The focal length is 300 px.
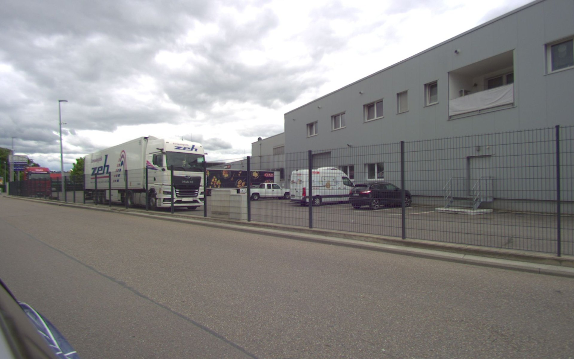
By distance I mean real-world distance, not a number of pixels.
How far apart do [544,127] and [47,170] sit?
50.9 meters

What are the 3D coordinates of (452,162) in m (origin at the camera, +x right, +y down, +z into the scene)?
(9.89, -0.90, 17.38)

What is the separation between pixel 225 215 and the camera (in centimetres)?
1052

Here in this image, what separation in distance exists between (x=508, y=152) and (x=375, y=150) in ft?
29.2

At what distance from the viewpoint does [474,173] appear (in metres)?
16.4

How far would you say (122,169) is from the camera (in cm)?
1892

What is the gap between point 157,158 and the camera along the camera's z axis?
15681 mm

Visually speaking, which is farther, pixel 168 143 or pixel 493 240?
pixel 168 143

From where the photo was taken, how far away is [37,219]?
1535cm

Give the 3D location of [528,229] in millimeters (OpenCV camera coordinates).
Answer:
(7378, 1485, 8959)

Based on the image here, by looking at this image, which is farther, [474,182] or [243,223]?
[474,182]

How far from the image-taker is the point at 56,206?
24.5 meters

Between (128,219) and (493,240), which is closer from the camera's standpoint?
(493,240)

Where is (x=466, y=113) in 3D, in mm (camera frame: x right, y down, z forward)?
(10297, -3522, 16715)

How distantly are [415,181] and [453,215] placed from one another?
587 centimetres

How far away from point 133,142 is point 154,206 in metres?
5.45

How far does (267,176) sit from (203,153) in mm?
31983

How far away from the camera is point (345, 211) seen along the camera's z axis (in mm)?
17207

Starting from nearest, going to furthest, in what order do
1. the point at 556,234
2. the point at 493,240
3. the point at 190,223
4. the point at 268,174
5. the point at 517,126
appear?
the point at 493,240 → the point at 556,234 → the point at 190,223 → the point at 517,126 → the point at 268,174

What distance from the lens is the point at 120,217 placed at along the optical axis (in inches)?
573

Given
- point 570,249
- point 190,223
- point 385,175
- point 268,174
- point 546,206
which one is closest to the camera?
point 570,249

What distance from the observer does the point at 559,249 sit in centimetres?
577

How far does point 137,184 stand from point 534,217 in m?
19.5
